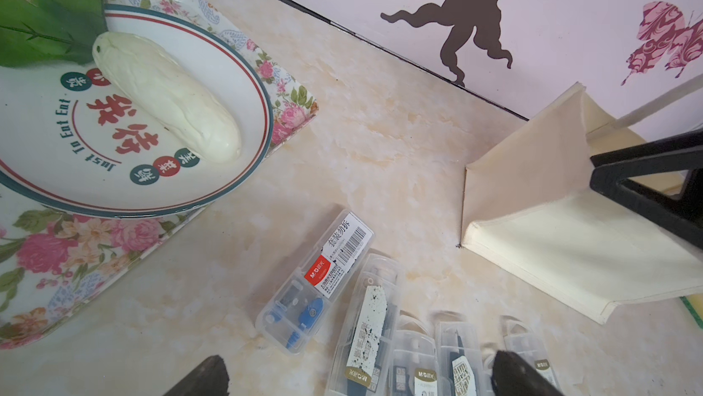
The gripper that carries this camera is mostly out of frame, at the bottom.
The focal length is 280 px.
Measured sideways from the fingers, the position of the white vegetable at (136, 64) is 16 cm to the left.
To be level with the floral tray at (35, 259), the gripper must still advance 8 cm.
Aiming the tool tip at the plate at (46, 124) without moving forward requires 22 cm to the left and 5 cm up.
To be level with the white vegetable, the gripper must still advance 17 cm.
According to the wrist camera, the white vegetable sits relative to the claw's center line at 9 cm up.
